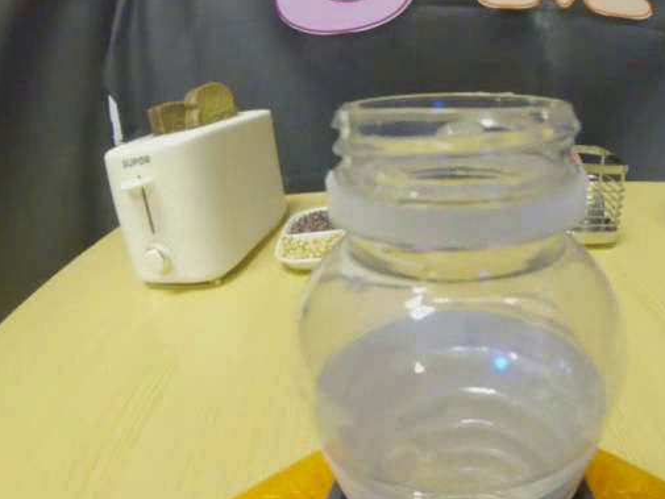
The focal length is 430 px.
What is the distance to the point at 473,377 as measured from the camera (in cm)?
6.4

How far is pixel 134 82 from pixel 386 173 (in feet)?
2.932

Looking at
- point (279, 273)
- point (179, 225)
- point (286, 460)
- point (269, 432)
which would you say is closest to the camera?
point (286, 460)

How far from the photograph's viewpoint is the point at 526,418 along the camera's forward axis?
61 mm

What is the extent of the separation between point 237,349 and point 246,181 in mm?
214

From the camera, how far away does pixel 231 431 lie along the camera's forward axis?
23.2 centimetres

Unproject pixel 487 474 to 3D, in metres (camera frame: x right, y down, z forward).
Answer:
(0.025, 0.046, 0.063)

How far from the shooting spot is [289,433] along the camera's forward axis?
22.4 centimetres

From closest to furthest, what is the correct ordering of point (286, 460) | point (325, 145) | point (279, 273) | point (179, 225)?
1. point (286, 460)
2. point (179, 225)
3. point (279, 273)
4. point (325, 145)

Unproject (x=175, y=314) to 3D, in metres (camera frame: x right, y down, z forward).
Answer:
(-0.150, 0.064, 0.383)

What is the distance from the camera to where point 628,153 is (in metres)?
0.640

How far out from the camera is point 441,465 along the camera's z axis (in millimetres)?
65

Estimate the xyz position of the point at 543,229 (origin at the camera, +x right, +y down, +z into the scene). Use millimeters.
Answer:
(32, -4, 60)

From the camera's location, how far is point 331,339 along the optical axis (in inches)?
3.00

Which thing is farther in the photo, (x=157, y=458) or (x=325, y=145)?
(x=325, y=145)

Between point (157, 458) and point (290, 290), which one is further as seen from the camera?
point (290, 290)

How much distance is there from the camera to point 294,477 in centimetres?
11.2

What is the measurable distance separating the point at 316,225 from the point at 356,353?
0.414m

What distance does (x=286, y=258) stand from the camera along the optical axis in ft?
1.387

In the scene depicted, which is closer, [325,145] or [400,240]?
[400,240]

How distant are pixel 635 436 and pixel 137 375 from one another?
33.8 centimetres

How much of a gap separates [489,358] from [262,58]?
2.589 feet

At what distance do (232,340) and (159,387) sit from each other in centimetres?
7.5
